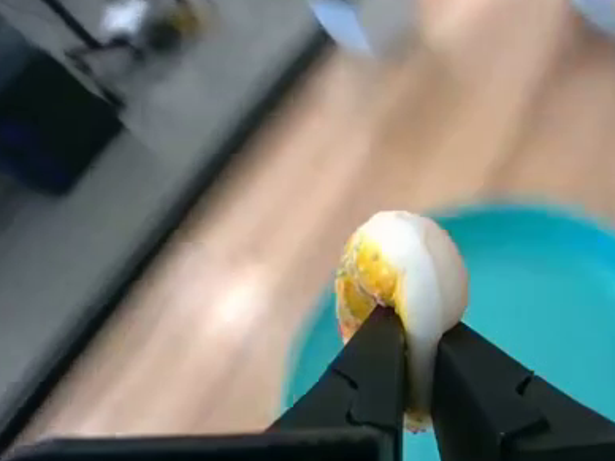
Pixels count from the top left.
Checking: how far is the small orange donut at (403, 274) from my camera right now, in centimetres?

9.2 centimetres.

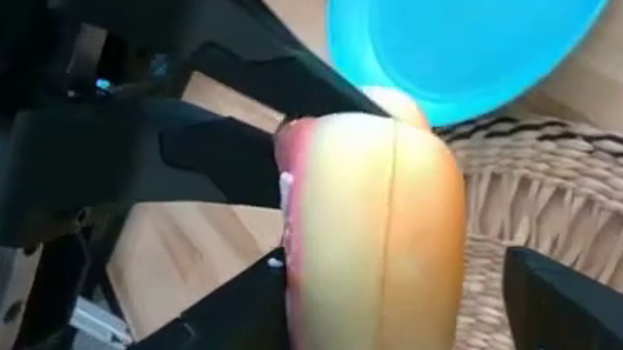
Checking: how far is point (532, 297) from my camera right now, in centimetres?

8.9 centimetres.

